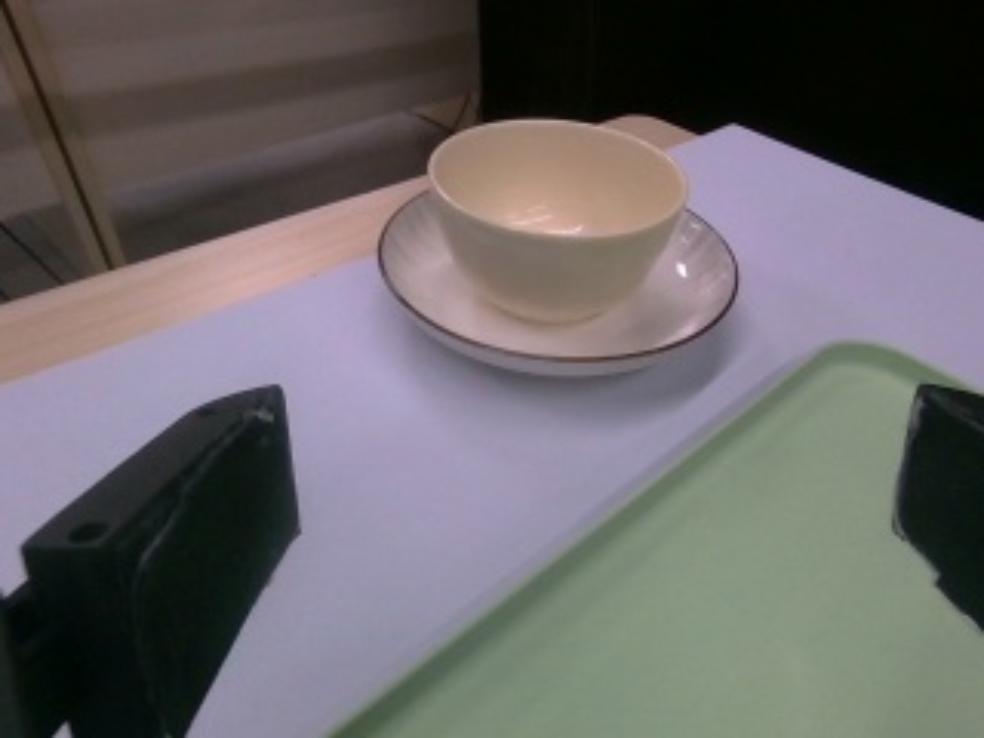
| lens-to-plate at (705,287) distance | 0.340 m |
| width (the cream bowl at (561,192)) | 0.101 m |
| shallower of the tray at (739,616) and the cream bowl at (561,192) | the tray |
